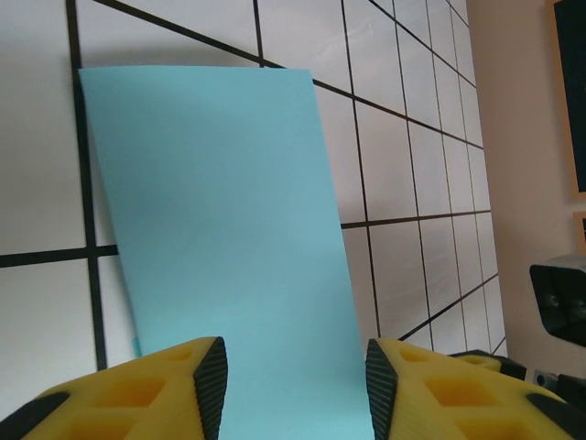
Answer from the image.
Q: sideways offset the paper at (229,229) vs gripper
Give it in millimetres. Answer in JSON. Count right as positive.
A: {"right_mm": -31}
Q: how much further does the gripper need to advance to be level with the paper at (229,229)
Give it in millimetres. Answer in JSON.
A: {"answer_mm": 81}
